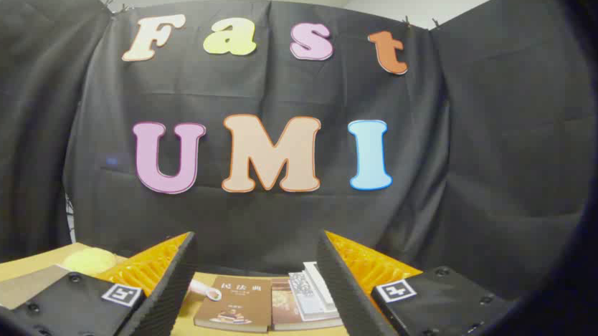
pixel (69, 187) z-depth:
26 in
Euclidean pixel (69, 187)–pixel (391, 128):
56 in
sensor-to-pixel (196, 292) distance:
19 in
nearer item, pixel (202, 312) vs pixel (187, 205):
pixel (202, 312)
